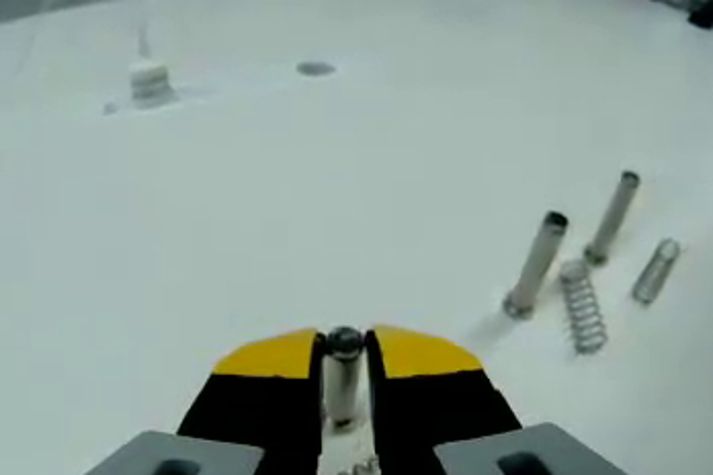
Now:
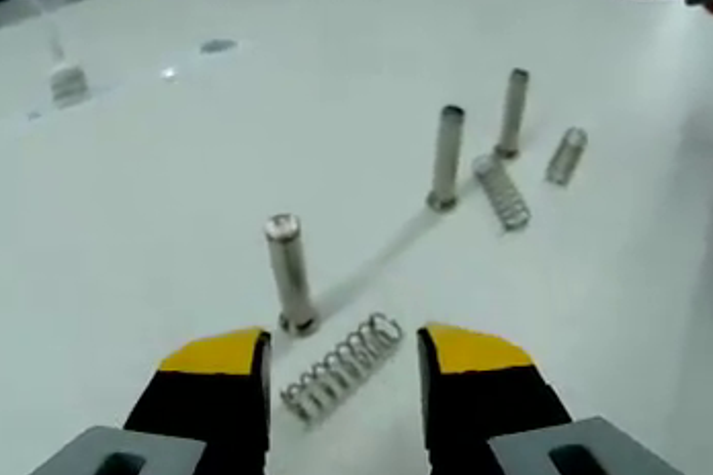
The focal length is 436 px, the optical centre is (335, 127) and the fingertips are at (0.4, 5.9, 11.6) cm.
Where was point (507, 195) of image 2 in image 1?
[587, 311]
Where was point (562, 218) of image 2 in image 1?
[638, 346]
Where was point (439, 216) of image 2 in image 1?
[512, 322]
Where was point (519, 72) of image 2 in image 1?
[629, 175]
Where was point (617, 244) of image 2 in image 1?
[684, 384]
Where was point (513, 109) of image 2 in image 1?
[614, 215]
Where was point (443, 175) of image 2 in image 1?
[528, 281]
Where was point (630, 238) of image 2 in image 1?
[697, 378]
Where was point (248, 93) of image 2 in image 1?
[339, 130]
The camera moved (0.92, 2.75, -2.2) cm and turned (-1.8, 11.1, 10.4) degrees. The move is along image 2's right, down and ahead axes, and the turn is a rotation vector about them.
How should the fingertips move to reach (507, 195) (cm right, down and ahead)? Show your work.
In image 1: (587, 311)
Lens distortion: too large to triangulate
Depth ≈ 21.9 cm
Right of the camera ≈ 9.2 cm
Down from the camera ≈ 3.6 cm
From the fingertips = (right, down, depth) − fingertips = (9.2, 3.6, 21.9) − (0.4, 5.9, 11.6) = (8.8, -2.3, 10.3) cm
Would the fingertips close on that exact spot? no
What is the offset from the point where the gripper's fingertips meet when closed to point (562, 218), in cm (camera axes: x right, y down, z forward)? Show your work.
In image 1: (638, 346)
Lens distortion: too large to triangulate
Depth ≈ 21.2 cm
Right of the camera ≈ 12.4 cm
Down from the camera ≈ 5.0 cm
From the fingertips = (right, down, depth) − fingertips = (12.4, 5.0, 21.2) − (0.4, 5.9, 11.6) = (12.0, -0.9, 9.6) cm
Would the fingertips close on that exact spot? no
